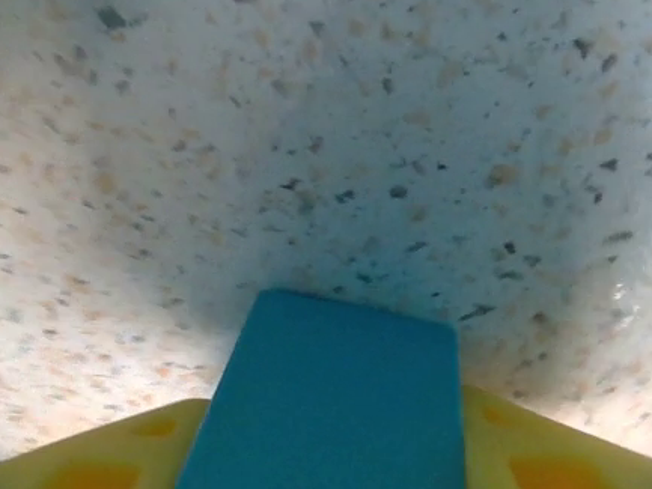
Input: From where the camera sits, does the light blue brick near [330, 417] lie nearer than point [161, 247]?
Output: Yep
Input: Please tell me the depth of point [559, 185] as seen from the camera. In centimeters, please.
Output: I'd say 7.7 centimeters.
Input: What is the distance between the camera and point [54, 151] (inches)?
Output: Maybe 3.7 inches.
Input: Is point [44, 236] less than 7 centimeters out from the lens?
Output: Nope
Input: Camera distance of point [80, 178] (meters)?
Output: 0.096 meters or so.
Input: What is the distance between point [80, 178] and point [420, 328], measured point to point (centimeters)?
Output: Straight line: 6.0 centimeters.
